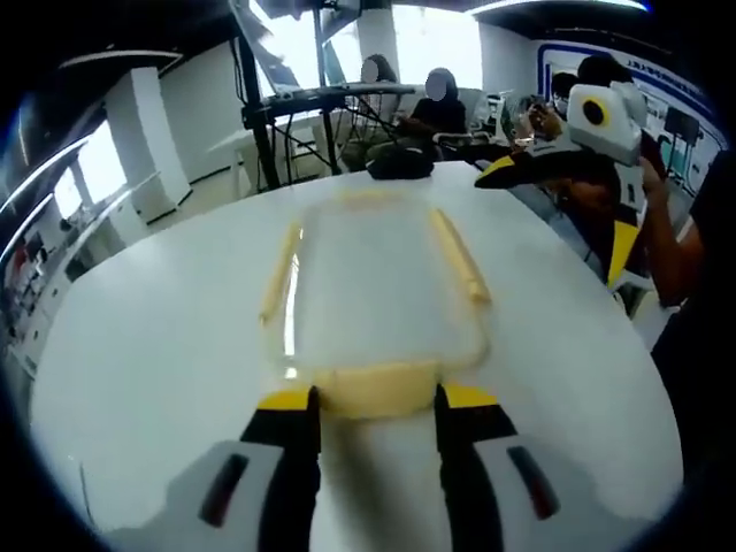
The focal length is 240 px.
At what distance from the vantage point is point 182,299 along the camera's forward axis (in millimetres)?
191

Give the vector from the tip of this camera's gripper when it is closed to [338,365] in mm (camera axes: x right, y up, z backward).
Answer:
(-18, -3, -11)

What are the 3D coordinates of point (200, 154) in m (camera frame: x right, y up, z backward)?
(-3.193, 2.222, -3.227)

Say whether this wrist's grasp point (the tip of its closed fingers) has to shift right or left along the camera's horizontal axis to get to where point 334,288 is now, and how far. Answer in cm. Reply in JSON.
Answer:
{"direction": "left", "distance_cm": 2.7}

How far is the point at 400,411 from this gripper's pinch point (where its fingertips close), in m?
0.030

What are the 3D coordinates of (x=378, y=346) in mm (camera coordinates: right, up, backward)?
(4, -44, -142)

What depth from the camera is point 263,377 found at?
13.2 cm

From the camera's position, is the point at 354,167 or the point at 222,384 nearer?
the point at 222,384

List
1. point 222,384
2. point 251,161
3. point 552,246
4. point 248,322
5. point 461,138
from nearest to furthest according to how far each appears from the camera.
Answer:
point 222,384 < point 248,322 < point 552,246 < point 461,138 < point 251,161

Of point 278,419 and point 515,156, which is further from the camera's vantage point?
point 515,156

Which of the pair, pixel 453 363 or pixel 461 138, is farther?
pixel 461 138

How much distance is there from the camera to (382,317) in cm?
15.8

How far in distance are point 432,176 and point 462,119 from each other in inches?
53.25

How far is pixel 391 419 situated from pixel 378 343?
0.048m

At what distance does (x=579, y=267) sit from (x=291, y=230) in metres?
0.300

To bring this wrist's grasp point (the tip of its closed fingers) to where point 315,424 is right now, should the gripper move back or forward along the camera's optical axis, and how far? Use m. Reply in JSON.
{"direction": "back", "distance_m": 0.036}

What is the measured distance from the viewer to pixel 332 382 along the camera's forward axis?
0.392ft

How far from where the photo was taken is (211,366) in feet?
0.453

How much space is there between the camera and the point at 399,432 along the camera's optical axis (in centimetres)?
10.5

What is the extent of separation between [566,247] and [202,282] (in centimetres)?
37.9

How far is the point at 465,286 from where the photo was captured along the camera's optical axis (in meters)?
0.169

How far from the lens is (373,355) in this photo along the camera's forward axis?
5.44 inches

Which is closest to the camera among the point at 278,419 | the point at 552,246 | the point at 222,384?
the point at 278,419

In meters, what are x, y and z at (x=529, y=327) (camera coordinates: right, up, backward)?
(0.108, -0.036, -0.138)

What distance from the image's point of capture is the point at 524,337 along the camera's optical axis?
13.3 cm

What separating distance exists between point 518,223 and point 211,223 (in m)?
0.410

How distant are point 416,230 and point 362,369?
14.5cm
